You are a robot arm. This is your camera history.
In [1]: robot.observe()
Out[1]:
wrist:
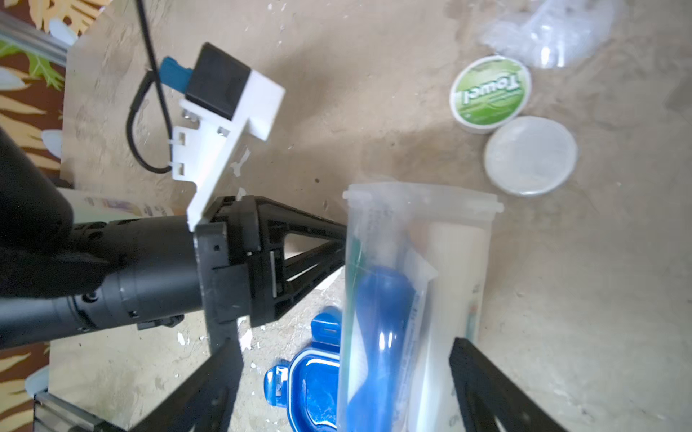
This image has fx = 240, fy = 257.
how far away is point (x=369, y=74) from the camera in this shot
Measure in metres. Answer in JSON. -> {"answer_m": 0.211}
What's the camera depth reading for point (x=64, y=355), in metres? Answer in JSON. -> {"answer_m": 0.462}
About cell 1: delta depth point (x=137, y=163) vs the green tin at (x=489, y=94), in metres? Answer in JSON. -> {"answer_m": 0.226}
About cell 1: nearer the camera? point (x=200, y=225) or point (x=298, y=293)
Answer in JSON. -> {"answer": "point (x=200, y=225)"}
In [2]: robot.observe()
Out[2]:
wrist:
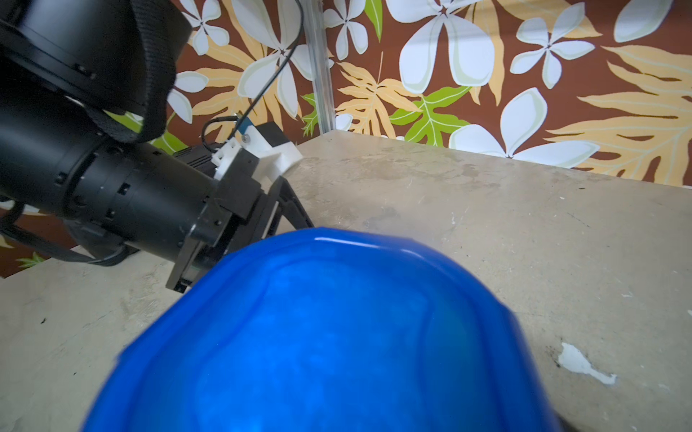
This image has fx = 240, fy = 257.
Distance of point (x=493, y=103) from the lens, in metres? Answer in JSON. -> {"answer_m": 0.441}
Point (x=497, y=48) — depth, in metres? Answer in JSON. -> {"answer_m": 0.403}
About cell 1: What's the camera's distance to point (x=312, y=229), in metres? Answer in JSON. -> {"answer_m": 0.160}
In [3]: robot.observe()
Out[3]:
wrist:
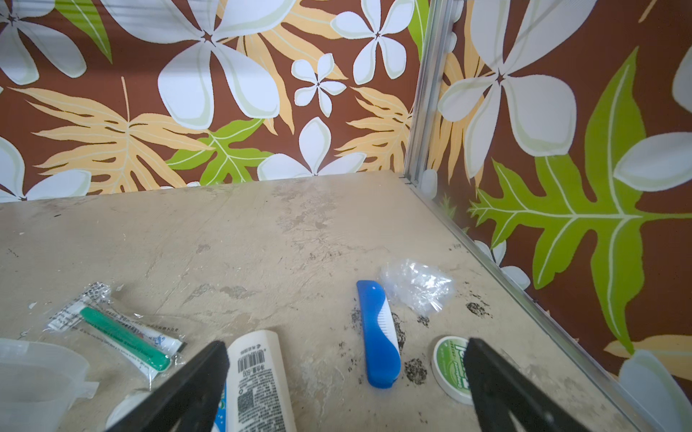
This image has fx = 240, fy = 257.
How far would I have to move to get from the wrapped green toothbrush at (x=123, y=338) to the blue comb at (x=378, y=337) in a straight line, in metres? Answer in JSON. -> {"answer_m": 0.212}
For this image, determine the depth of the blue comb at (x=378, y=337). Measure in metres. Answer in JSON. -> {"answer_m": 0.215}
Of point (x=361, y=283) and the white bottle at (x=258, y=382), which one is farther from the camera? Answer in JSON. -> {"answer": "point (x=361, y=283)"}
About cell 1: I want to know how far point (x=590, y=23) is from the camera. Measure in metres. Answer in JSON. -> {"answer_m": 0.132}
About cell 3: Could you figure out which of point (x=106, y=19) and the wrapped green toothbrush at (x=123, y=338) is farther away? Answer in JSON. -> {"answer": "point (x=106, y=19)"}
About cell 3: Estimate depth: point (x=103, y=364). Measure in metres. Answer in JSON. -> {"answer_m": 0.201}
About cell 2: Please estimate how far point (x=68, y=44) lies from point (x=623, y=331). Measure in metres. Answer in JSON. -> {"answer_m": 0.378}
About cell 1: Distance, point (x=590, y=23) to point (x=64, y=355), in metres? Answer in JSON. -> {"answer_m": 0.822}
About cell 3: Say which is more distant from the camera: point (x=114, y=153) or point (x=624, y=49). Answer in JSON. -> {"answer": "point (x=114, y=153)"}
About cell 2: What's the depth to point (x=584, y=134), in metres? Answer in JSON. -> {"answer_m": 0.378}
